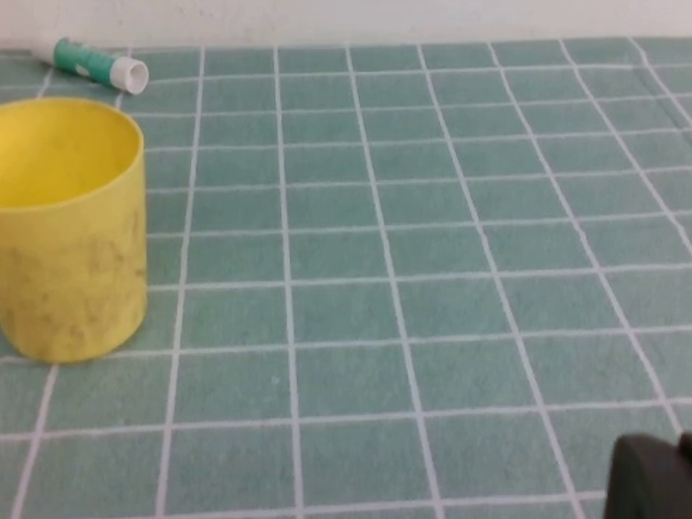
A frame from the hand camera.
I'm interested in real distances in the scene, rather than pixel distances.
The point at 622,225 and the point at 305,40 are 275 mm apart.
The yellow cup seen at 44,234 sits 296 mm from the camera.
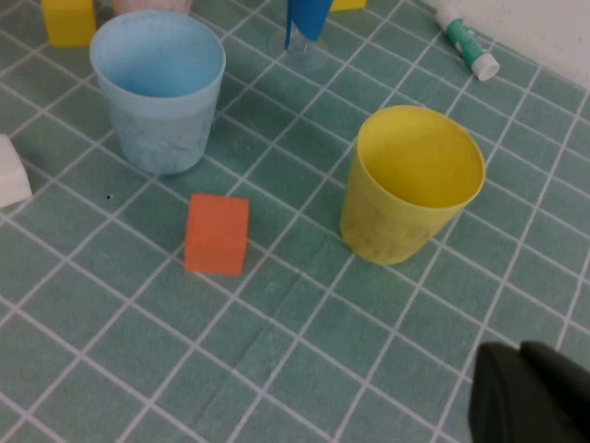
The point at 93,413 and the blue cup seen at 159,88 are 222 mm apart.
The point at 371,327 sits 360 mm from the camera.
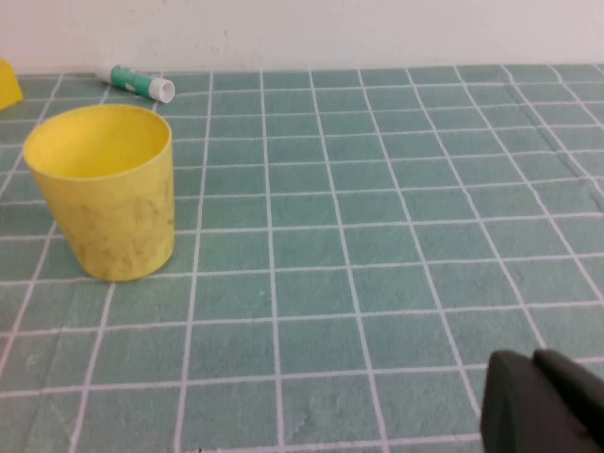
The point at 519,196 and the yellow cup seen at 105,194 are 304 mm apart.
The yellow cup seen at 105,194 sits 295 mm from the camera.
